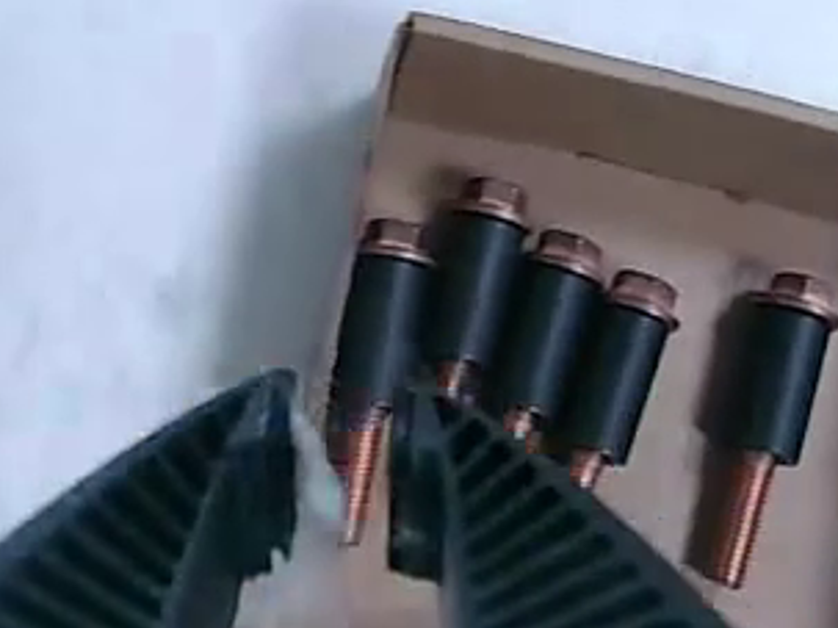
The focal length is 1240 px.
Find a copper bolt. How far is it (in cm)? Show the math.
Location: (750, 471)
Opposite edges: (720, 582), (756, 451)
Apparent size = sqrt((756 - 720)^2 + (582 - 451)^2) = 136 px
True size: about 3.0 cm
Distance = focal length * true size / apparent size = 1240 * 3.0 / 136 = 27.4 cm
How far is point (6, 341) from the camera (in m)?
0.28
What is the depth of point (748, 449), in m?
0.28
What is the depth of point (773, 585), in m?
0.28
